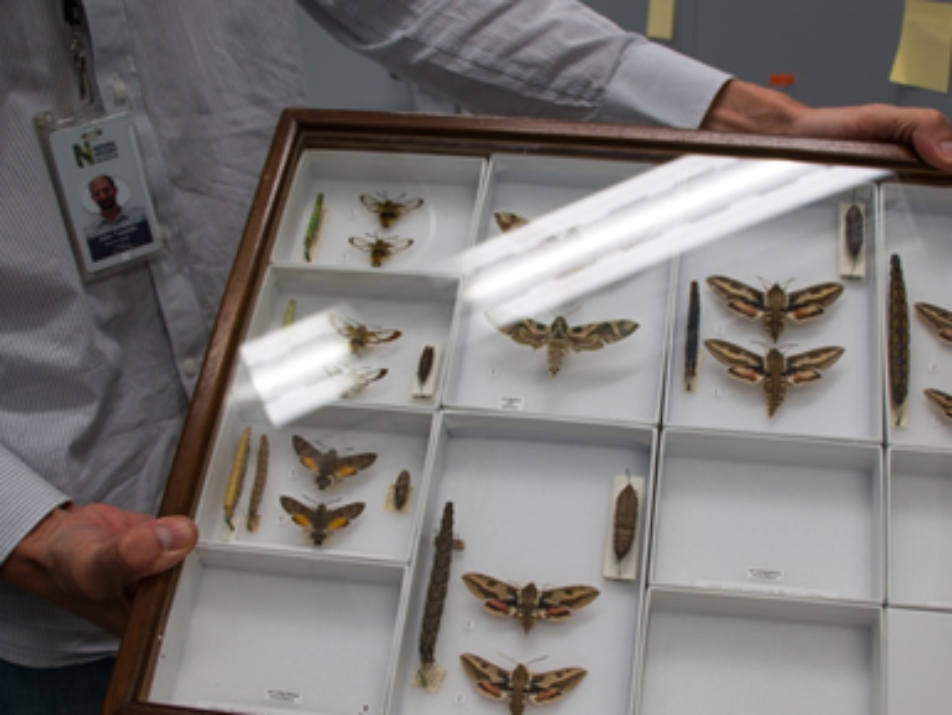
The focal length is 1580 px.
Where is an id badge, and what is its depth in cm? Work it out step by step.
Pixel: (102, 191)
Endpoints: (75, 119), (127, 265)
Size in the image = sqrt((127 - 75)^2 + (265 - 119)^2) = 155 px
Real size: about 8.8 cm
Depth = focal length * real size / size in the image = 1580 * 8.8 / 155 = 89.7 cm
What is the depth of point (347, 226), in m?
0.98
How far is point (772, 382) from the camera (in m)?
0.91
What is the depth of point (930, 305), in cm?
91.3
